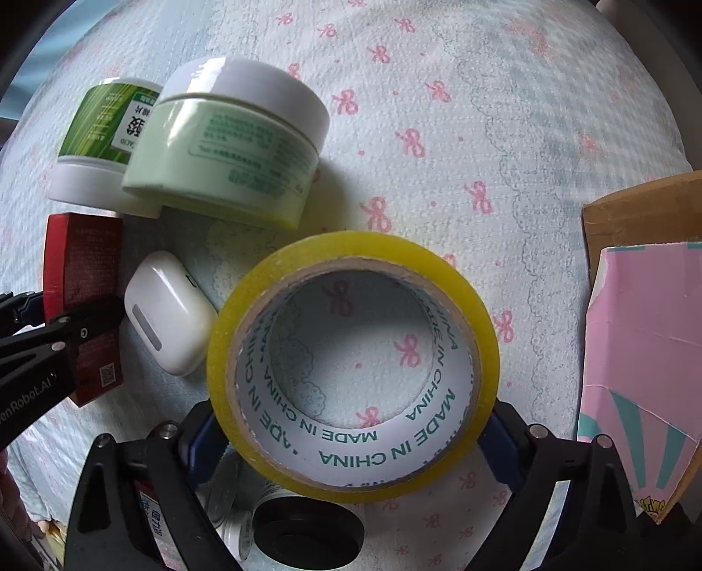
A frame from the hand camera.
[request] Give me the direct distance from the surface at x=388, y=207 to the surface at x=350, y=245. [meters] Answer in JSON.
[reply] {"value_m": 0.047}
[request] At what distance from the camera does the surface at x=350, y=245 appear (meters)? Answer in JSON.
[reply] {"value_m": 0.071}
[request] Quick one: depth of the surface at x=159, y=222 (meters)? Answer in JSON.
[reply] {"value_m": 0.111}
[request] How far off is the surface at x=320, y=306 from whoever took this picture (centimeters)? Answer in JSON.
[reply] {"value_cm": 11.4}
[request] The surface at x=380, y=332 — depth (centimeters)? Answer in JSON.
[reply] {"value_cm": 11.5}
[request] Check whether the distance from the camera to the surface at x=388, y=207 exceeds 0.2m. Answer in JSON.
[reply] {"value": false}
